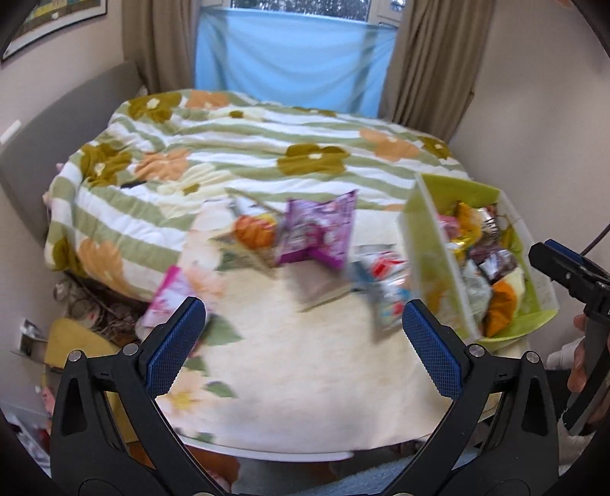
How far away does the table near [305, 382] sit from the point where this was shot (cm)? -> 26.9 cm
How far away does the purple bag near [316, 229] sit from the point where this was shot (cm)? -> 33.7 cm
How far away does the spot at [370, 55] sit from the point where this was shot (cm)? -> 114.9 cm
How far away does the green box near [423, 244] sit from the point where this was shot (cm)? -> 35.0 cm
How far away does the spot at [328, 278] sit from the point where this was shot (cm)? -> 34.0 cm
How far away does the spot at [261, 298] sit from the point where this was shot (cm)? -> 34.2 cm
